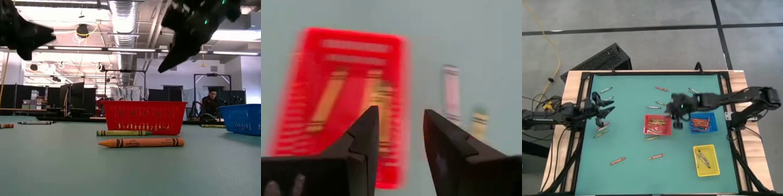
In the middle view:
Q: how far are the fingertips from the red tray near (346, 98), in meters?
The gap is 0.16 meters.
